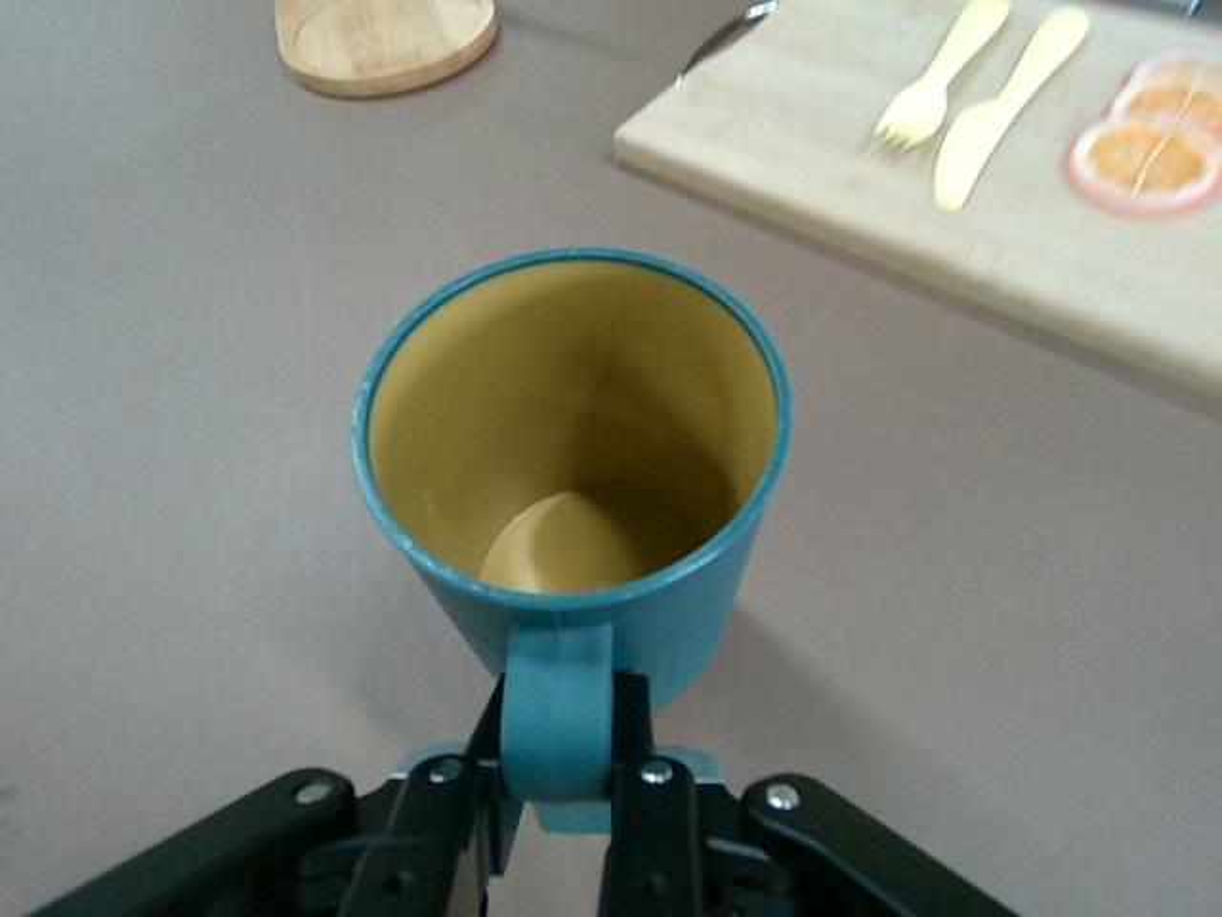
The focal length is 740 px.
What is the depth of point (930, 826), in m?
0.203
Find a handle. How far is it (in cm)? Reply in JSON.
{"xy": [944, 67], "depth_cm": 36.8}
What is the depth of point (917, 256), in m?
0.310
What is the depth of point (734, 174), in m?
0.345
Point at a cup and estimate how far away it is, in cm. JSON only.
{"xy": [569, 425], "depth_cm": 19.5}
